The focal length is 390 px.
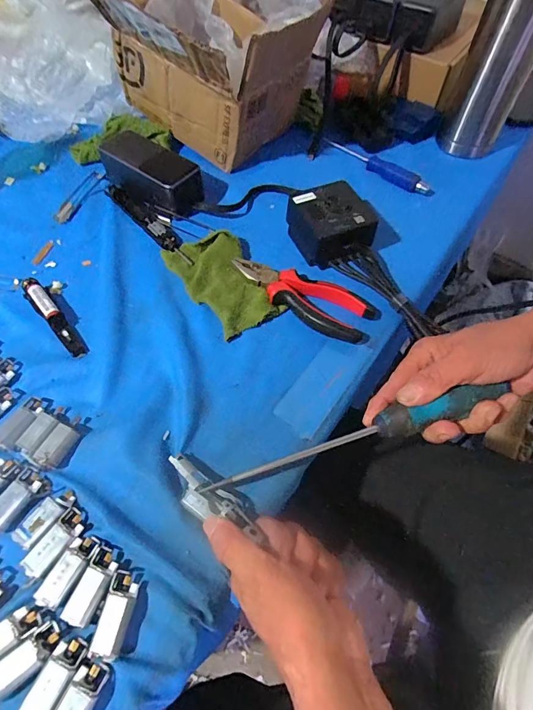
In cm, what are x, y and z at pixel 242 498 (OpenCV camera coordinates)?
(-1.9, 11.4, 31.0)

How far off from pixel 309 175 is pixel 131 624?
0.543 metres

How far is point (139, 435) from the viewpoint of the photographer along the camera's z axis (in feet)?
1.082

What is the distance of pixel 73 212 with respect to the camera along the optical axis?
0.481 meters

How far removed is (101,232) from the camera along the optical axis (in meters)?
0.460

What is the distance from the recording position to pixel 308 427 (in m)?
0.339

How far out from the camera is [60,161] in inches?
21.10

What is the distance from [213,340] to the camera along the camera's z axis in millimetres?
383

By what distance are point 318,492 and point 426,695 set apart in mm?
209

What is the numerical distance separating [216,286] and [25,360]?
0.642 ft

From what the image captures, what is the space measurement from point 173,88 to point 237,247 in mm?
223

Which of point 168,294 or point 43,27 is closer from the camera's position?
point 168,294

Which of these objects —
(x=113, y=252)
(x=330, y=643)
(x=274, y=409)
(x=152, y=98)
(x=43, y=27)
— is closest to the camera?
(x=330, y=643)

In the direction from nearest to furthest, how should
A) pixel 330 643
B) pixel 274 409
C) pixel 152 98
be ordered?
pixel 330 643
pixel 274 409
pixel 152 98

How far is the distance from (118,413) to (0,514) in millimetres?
109

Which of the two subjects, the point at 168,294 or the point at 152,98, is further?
the point at 152,98

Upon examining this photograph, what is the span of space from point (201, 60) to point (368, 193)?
0.265 meters

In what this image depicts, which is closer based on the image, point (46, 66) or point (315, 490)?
point (315, 490)

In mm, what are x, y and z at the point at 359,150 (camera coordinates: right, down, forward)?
(128, -282, 536)

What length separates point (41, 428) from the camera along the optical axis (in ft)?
1.063

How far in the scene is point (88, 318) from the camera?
1.308 ft

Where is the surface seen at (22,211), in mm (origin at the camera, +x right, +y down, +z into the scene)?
(-303, -179, 483)

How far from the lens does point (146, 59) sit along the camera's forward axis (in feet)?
1.514
